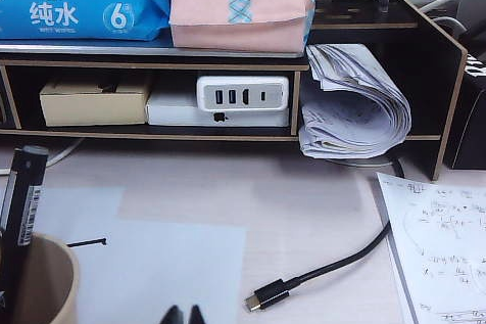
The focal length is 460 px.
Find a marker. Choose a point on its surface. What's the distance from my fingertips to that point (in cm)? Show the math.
Where the fingertips would meet: at (188, 312), depth ~ 9.6 cm
Marker: at (19, 199), depth ~ 20.3 cm
Ahead = object depth - fingertip depth = 20.3 - 9.6 = 10.7 cm
Right of the fingertips ~ -8.3 cm
Down from the fingertips ~ -0.7 cm
Straight-line distance = sqrt(ahead**2 + right**2 + down**2) = sqrt(10.7**2 + (-8.3)**2 + (-0.7)**2) = 13.6 cm
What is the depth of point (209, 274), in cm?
31.7
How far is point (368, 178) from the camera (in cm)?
41.8
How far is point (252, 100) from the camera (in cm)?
39.0
